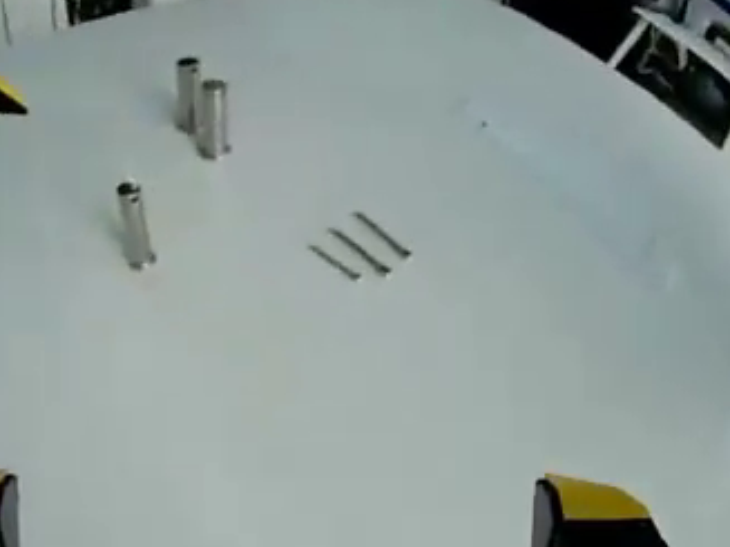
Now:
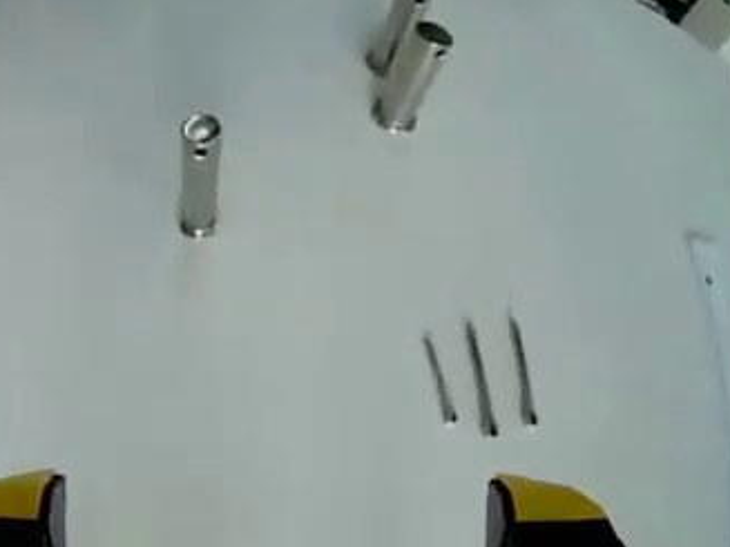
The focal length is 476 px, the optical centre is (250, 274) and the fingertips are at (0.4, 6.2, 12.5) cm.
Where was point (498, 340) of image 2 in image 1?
[357, 228]
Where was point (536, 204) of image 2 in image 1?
[336, 148]
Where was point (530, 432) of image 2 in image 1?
[409, 261]
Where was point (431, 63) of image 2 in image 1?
[221, 104]
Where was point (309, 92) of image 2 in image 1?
[149, 161]
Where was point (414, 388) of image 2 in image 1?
[320, 273]
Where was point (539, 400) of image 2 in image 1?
[403, 243]
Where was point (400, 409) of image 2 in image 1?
[322, 287]
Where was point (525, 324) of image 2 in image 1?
[368, 211]
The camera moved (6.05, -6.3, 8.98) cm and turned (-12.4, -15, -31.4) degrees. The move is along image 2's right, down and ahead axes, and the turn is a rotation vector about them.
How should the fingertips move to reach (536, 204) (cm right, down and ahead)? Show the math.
Same point in image 1: (336, 148)
Lens distortion: too large to triangulate
Estimated depth ≈ 23.8 cm
Right of the camera ≈ 16.6 cm
Down from the camera ≈ -4.1 cm
Offset = (right, down, depth) − fingertips = (16.6, -4.1, 23.8) − (0.4, 6.2, 12.5) = (16.2, -10.3, 11.3) cm
Between the fingers? no
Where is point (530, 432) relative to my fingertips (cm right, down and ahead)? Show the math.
Same point in image 1: (409, 261)
Lens distortion: too large to triangulate
Estimated depth ≈ 18.3 cm
Right of the camera ≈ 12.9 cm
Down from the camera ≈ 7.2 cm
Offset = (right, down, depth) − fingertips = (12.9, 7.2, 18.3) − (0.4, 6.2, 12.5) = (12.5, 1.0, 5.8) cm
Between the fingers? no
